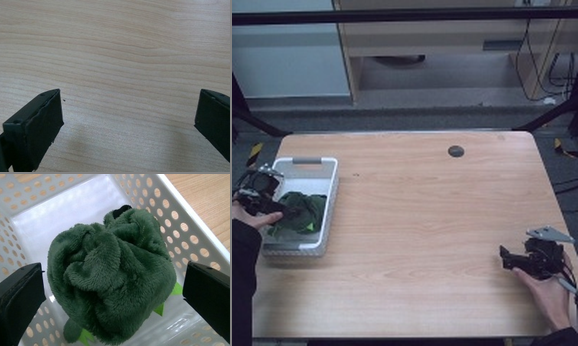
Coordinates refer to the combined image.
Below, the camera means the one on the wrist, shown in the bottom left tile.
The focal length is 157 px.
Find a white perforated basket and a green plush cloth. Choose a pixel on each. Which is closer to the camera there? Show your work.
White perforated basket: pixel (196, 241), depth ≈ 13.6 cm
Green plush cloth: pixel (111, 282), depth ≈ 10.2 cm
Depths: 10.2 < 13.6
Closer: green plush cloth
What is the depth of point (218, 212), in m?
0.21
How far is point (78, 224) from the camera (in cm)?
15.3
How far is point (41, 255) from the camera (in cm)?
20.3
